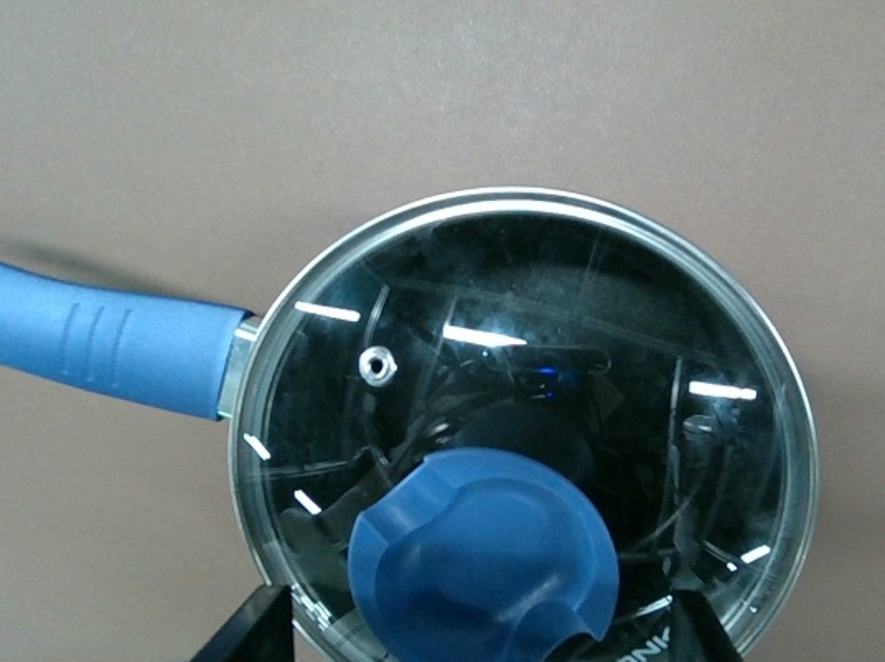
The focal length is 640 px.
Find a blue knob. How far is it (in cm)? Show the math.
Location: (486, 565)
Opposite edges: (384, 644), (582, 496)
Size in pixels = sqrt((582 - 384)**2 + (644 - 496)**2) = 247 px
Real size ~ 5.8 cm
Depth = focal length * real size / size in pixels = 640 * 5.8 / 247 = 15.0 cm
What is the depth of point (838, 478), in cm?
26.5
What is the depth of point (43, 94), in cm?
26.3
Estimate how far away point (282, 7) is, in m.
0.246
